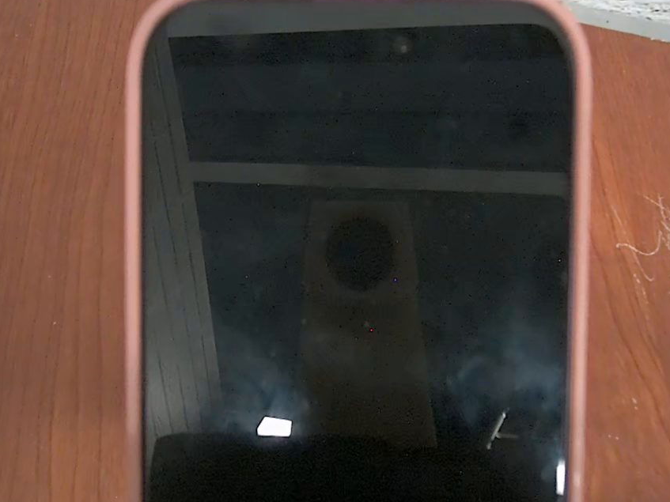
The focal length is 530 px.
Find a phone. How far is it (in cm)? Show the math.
Pixel: (361, 125)
Edges: (126, 351), (584, 351)
Span in pixels = 584 - 126 = 458 px
True span ≈ 7.4 cm
Distance from the camera = focal length * true span / span in pixels = 530 * 7.4 / 458 = 8.6 cm
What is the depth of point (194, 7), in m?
0.085
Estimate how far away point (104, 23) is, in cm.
28.7
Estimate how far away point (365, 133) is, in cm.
8.6
